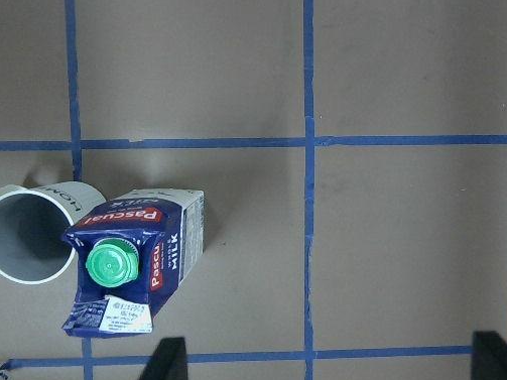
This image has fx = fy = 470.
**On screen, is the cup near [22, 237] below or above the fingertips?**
above

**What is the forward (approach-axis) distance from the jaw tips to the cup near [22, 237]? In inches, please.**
11.5

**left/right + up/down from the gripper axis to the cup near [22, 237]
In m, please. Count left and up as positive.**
0.275, -0.035

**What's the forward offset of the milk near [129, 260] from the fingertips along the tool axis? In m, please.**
0.149

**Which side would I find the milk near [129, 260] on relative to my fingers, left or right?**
left

